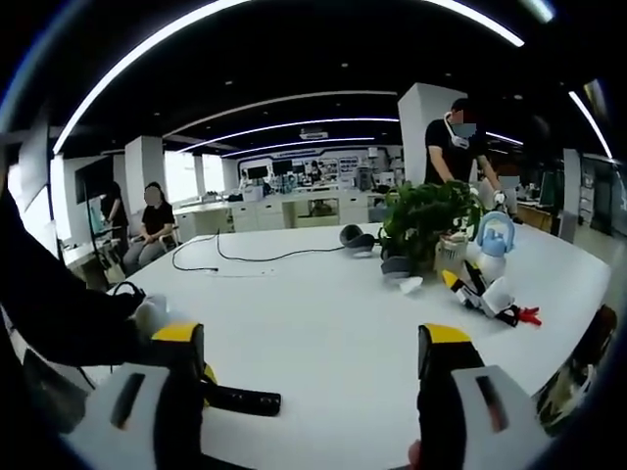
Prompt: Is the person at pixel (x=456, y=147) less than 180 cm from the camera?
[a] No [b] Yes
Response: [b] Yes

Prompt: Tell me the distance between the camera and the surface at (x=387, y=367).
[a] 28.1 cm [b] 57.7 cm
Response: [a] 28.1 cm

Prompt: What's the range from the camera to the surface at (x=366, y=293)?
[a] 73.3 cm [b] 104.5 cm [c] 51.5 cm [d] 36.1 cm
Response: [c] 51.5 cm

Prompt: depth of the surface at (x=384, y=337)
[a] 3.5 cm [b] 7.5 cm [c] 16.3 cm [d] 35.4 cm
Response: [d] 35.4 cm

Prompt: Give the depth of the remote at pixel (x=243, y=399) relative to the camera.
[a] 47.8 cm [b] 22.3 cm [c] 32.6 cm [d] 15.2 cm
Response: [b] 22.3 cm

